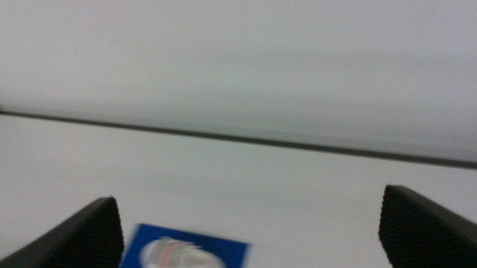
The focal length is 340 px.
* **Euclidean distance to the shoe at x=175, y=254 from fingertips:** 42.8 cm
